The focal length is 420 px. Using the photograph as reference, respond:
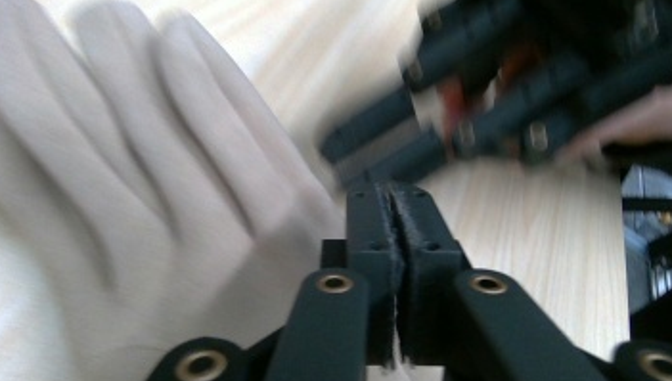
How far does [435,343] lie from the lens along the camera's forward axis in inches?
3.11

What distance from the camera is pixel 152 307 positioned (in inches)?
4.46

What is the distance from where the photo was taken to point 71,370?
0.392ft

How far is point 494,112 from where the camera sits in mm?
140

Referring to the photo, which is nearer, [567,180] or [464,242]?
[464,242]

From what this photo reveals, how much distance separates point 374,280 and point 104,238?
0.09 m

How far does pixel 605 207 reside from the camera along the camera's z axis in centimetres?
25.5

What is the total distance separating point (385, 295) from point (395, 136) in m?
0.09

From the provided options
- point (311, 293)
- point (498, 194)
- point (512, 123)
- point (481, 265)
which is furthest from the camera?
point (498, 194)

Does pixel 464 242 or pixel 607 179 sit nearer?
pixel 464 242

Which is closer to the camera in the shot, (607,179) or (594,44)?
(594,44)

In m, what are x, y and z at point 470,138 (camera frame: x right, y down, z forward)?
(0.046, -0.018, 0.140)

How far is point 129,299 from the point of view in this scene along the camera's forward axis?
0.12 meters

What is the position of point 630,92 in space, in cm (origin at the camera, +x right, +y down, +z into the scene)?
(9.4, -3.1, 12.9)

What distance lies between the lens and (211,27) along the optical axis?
215mm

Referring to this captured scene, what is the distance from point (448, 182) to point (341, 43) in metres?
0.11

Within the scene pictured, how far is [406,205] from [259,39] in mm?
164

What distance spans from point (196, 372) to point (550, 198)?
0.23 meters

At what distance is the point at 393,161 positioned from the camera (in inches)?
5.92

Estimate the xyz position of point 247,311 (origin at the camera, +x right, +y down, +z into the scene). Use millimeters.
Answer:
(-23, 32, 112)

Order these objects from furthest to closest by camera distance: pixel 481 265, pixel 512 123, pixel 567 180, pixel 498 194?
pixel 567 180
pixel 498 194
pixel 481 265
pixel 512 123

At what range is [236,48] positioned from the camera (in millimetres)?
213

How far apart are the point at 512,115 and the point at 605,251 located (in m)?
0.15
